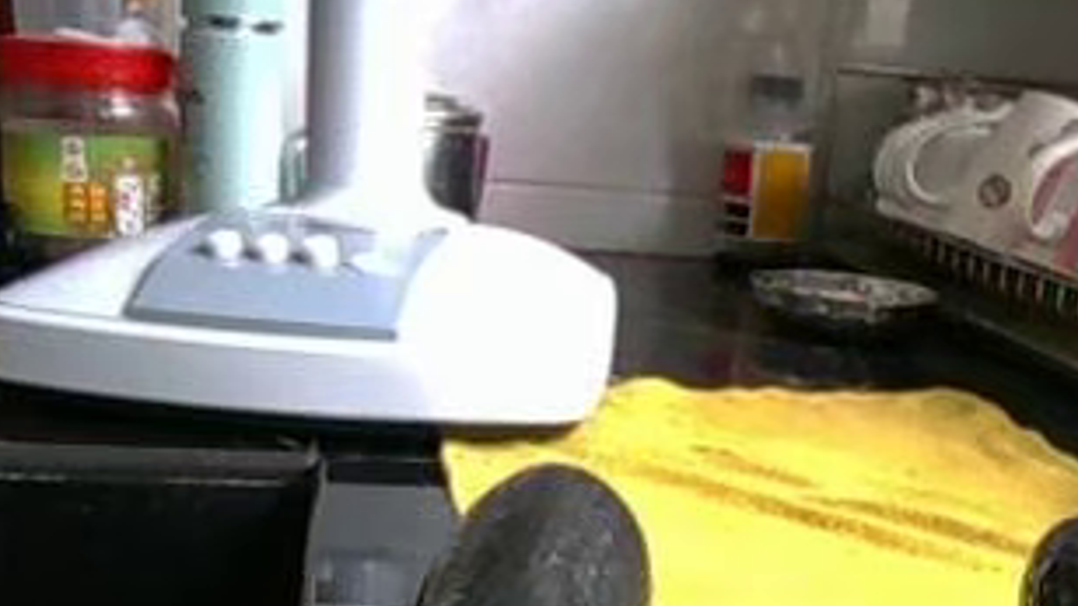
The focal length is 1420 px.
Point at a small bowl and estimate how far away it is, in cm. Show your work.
Location: (838, 306)
Opposite edges: (761, 304), (932, 304)
Size in pixels = 932 - 761 = 171 px
Real size: about 9.3 cm
Depth = focal length * real size / size in pixels = 1420 * 9.3 / 171 = 77.2 cm
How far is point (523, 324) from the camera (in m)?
0.54
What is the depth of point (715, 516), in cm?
46.8
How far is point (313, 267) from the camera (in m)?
0.53
